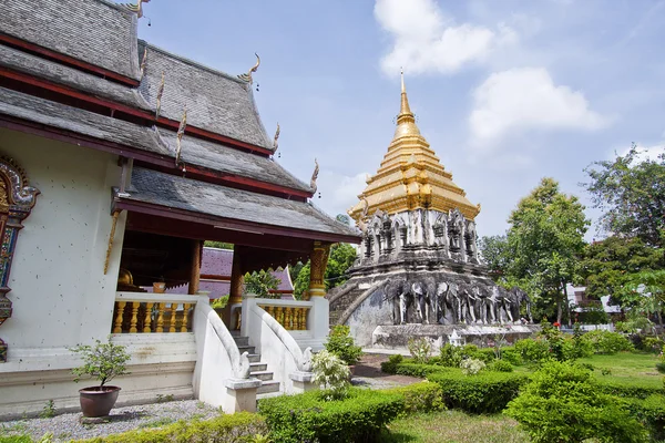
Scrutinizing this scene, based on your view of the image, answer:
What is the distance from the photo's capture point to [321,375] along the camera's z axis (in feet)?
17.0

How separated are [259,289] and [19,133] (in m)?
18.5

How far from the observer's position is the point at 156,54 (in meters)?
11.6

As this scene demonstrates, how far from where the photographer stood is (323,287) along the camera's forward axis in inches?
340

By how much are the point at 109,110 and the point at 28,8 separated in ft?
11.4

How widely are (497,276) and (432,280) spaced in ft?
54.2

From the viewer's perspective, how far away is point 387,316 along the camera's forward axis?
653 inches

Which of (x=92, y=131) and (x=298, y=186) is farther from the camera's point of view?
(x=298, y=186)

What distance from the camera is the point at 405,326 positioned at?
1542 centimetres

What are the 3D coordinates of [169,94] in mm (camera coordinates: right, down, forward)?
(-4201, -3261, 10602)

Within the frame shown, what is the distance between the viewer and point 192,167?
26.1ft

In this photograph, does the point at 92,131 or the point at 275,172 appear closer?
the point at 92,131

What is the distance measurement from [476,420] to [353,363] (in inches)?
140

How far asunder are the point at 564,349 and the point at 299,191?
884 centimetres

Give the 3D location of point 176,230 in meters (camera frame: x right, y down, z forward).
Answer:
(-2.70, 0.16, 7.15)

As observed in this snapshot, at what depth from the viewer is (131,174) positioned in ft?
22.8

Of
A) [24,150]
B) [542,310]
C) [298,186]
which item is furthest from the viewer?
[542,310]

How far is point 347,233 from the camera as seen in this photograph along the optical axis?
27.3 feet

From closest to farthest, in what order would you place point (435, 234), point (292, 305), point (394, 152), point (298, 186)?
point (292, 305), point (298, 186), point (435, 234), point (394, 152)

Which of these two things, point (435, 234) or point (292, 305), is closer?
point (292, 305)

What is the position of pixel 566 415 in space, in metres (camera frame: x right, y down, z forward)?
(2.45, 2.04, 4.32)

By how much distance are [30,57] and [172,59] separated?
4.73 meters

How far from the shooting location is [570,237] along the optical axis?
2641 centimetres
